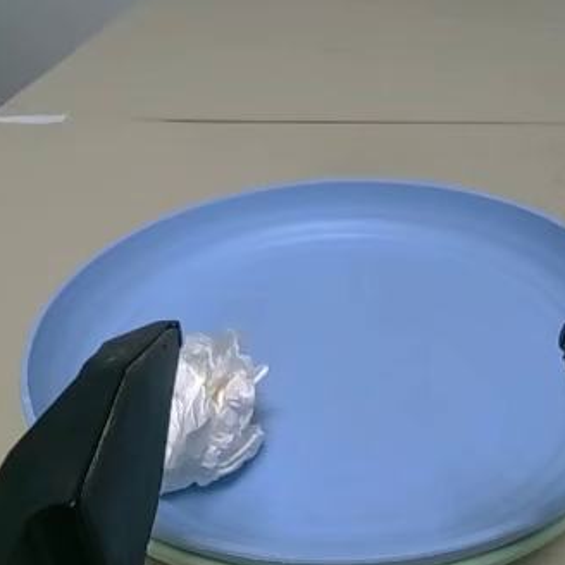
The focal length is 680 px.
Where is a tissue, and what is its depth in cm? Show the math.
Position in the image: (207, 409)
Edge pixels: (209, 485), (228, 331)
Apparent size = √((228 - 209)² + (485 - 331)²) = 155 px
Actual size ≈ 4.0 cm
Distance = focal length × actual size / apparent size = 680 × 4.0 / 155 = 17.5 cm
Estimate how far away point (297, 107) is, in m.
0.47
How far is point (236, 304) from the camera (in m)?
0.25
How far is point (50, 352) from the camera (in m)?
0.20
